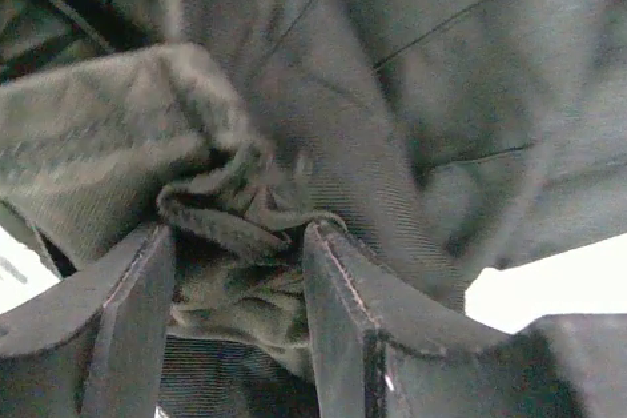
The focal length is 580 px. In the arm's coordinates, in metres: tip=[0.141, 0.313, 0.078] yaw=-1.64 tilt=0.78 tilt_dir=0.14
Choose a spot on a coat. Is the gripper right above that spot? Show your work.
Coat: pixel (236, 232)
Spot straight below the gripper: (235, 228)
Gap right in the image ≈ 0.004 m
Gap up in the image ≈ 0.002 m
Image right, in the arm's axes = (cos(yaw), sin(yaw)) = (cos(-1.64), sin(-1.64)) = (-0.069, -0.998)
Image up, in the arm's axes = (-sin(yaw), cos(yaw)) = (0.998, -0.069)
Move = gap right · image right + gap up · image up = 0.004 · (-0.069, -0.998) + 0.002 · (0.998, -0.069) = (0.002, -0.004) m
Goal = tip + move = (0.141, 0.313) + (0.002, -0.004) = (0.143, 0.309) m
Distance to move = √(0.002² + (-0.004)²) = 0.004 m
Lined up (within 0.02 m)? 0.004 < 0.02, so yes
